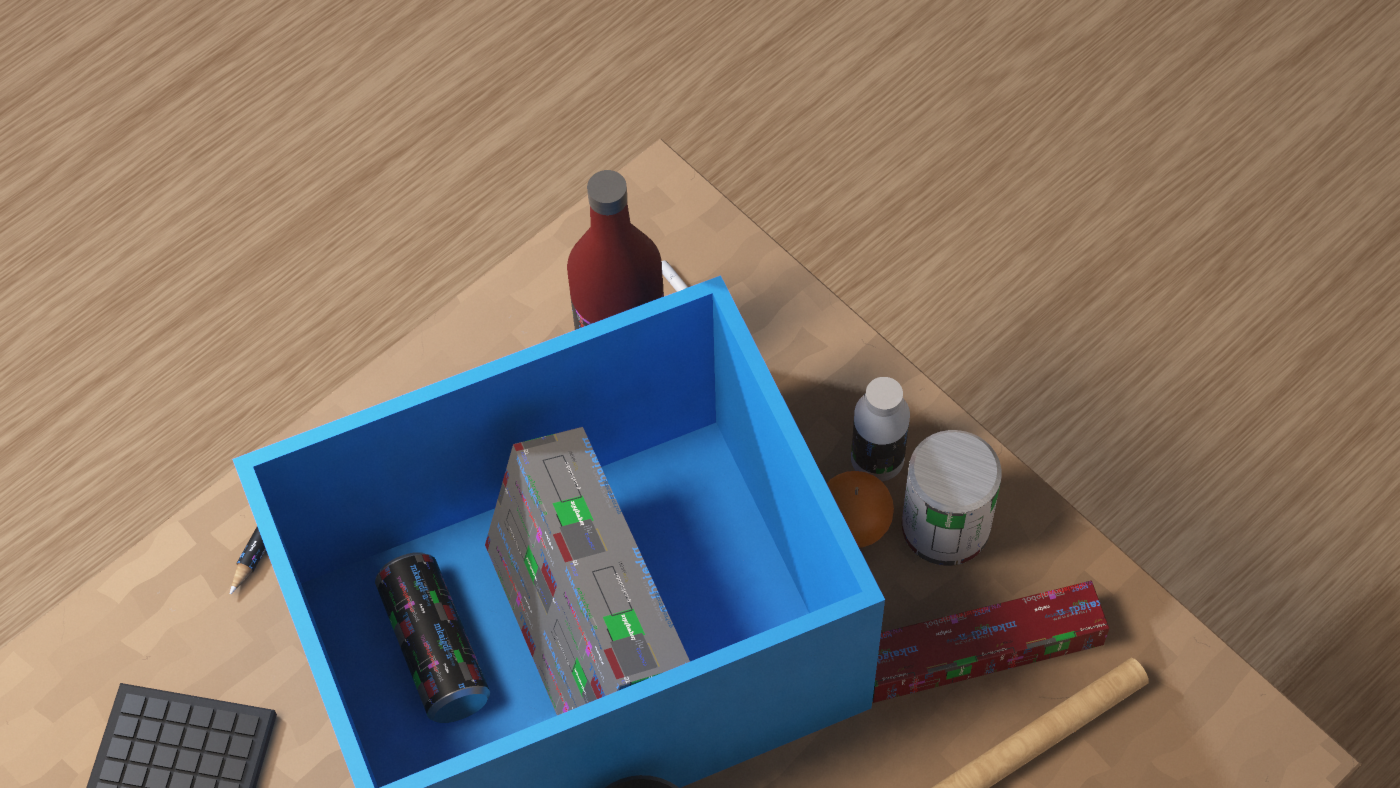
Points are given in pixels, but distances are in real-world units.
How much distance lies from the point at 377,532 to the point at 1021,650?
0.533 m

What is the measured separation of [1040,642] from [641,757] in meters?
0.343

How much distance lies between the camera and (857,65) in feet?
11.030

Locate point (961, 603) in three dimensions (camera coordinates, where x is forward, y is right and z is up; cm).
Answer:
(196.1, 21.5, -17.3)

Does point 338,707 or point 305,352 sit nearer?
point 338,707

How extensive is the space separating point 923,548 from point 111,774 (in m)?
0.677

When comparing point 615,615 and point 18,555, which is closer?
point 615,615

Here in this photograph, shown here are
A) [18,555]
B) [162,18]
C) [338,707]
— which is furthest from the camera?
[162,18]

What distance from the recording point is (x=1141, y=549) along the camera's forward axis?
2.999 m

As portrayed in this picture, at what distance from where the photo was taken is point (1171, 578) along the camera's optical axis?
117.31 inches

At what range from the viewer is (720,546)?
198.7 centimetres

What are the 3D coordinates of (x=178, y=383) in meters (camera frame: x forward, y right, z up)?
(3.138, -0.687, 0.014)

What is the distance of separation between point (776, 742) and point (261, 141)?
5.567 feet

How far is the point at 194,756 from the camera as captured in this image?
189.3cm

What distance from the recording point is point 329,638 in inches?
76.92

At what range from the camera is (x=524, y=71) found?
3.368m

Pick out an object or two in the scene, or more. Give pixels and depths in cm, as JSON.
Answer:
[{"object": "bottle", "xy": [880, 429], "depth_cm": 193.9}, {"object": "can", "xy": [950, 497], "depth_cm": 188.5}]

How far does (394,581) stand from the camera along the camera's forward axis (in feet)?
6.306
